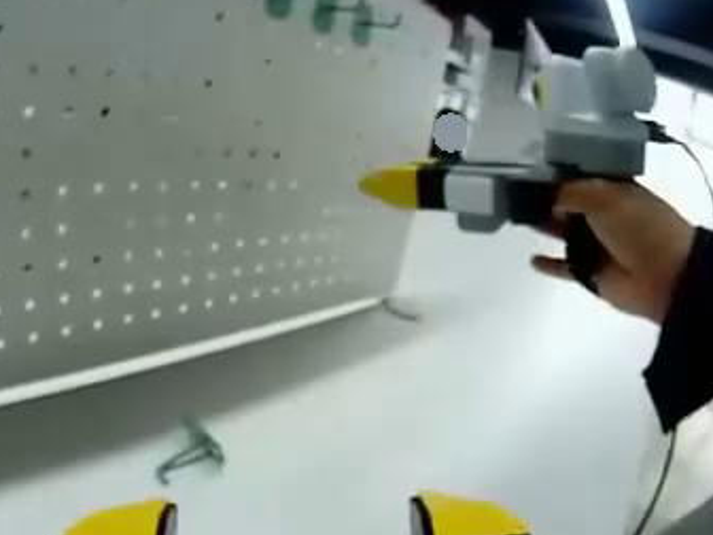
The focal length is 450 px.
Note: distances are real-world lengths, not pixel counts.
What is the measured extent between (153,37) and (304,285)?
0.283m

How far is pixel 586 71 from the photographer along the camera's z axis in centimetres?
21.1

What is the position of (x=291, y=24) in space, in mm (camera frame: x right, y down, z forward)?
(-46, -199, 329)

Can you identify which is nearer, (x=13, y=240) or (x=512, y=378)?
(x=13, y=240)

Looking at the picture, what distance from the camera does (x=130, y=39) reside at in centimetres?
23.6

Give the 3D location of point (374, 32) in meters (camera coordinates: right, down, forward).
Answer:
(0.025, -0.231, 0.404)

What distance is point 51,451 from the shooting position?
0.222 meters

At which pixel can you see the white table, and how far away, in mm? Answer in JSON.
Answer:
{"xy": [302, 406], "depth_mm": 346}

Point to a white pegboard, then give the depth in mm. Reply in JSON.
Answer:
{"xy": [49, 132], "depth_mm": 219}

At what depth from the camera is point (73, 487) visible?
204 millimetres

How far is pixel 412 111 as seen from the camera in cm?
49.7

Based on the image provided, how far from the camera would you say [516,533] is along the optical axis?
3.33 inches

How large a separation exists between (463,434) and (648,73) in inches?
11.93

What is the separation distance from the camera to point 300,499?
25.3 centimetres

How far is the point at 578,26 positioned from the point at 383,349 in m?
4.336

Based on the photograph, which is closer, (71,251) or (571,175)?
(571,175)

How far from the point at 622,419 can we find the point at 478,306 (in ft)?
0.931

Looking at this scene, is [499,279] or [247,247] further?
[499,279]

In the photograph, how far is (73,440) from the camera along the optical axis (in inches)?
9.36
